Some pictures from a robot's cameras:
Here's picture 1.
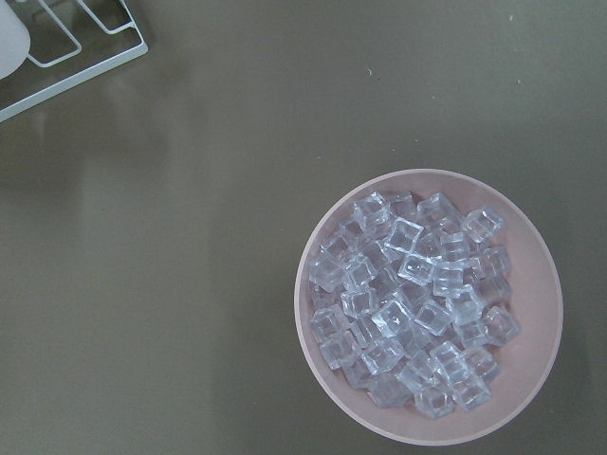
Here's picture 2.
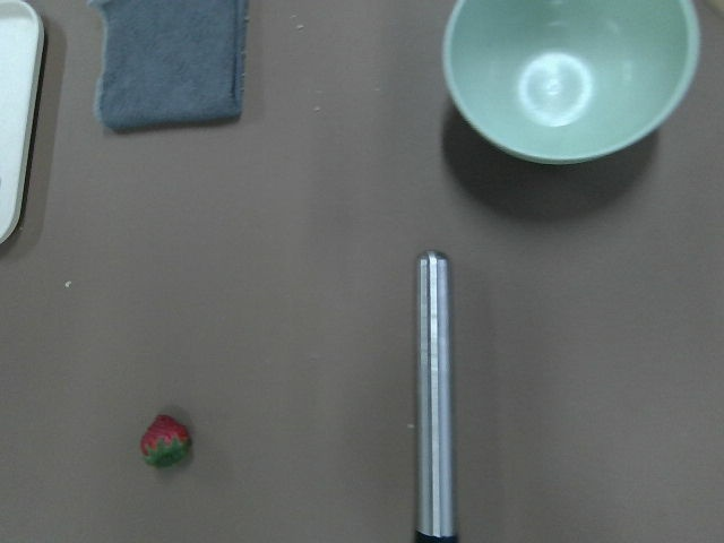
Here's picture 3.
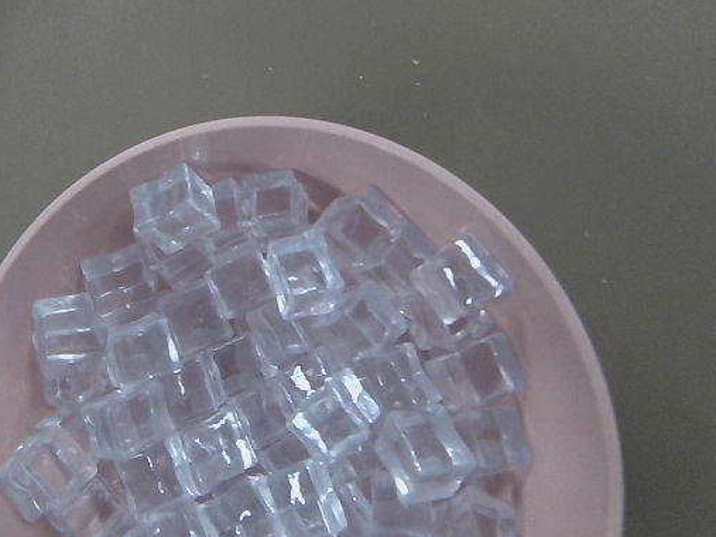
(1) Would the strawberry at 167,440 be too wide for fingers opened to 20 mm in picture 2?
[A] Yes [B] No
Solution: [A] Yes
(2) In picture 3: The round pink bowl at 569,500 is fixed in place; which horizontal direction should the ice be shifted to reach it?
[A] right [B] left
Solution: [A] right
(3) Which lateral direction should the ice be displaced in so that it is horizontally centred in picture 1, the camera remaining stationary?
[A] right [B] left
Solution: [B] left
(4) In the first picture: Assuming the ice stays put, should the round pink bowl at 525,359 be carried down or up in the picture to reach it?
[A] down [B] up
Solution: [B] up
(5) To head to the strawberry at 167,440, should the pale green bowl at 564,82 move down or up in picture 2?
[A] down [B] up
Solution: [A] down
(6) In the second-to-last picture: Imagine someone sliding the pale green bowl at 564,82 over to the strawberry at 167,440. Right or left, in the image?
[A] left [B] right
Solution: [A] left
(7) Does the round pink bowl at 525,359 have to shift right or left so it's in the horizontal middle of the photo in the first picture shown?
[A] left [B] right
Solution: [A] left
